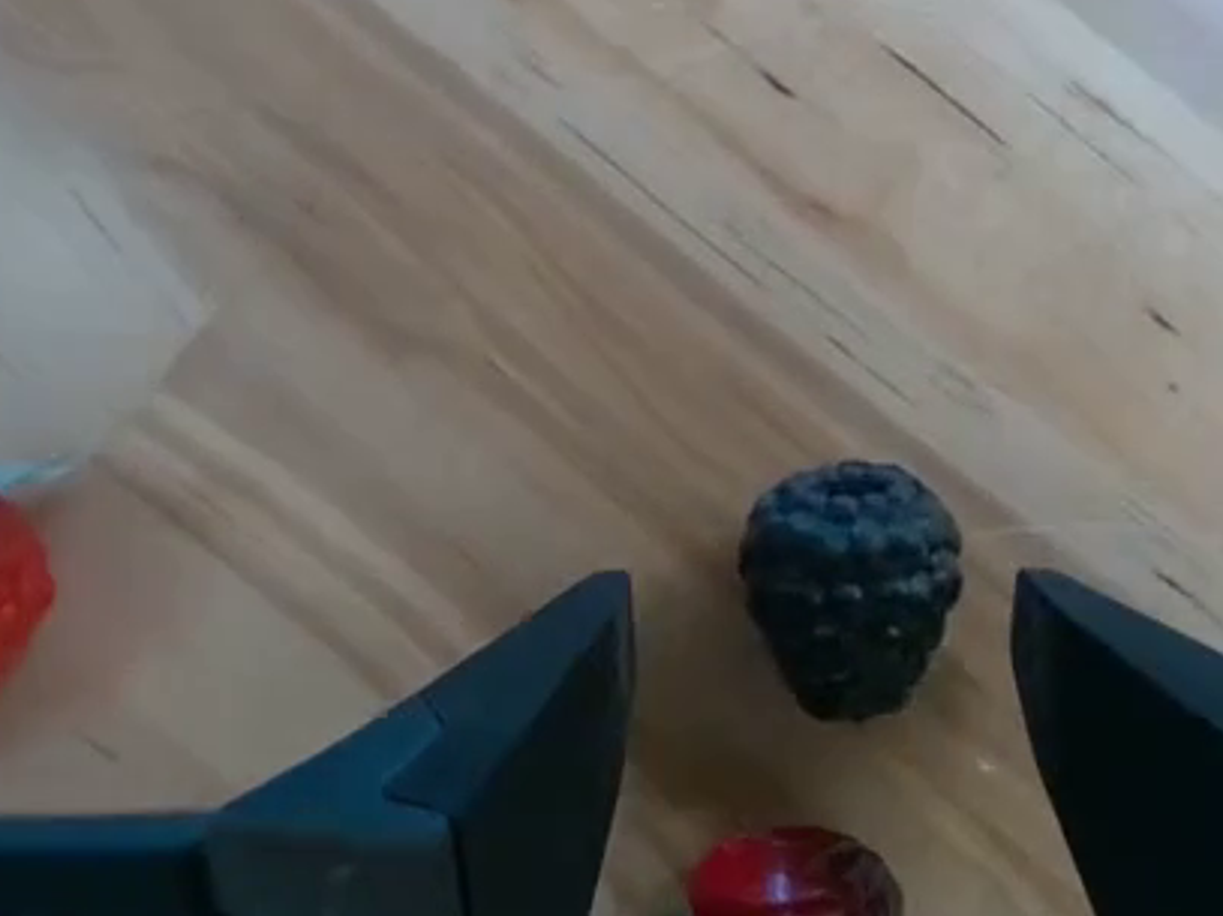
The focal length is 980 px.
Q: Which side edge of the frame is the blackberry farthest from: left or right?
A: left
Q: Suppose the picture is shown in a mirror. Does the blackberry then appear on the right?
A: no
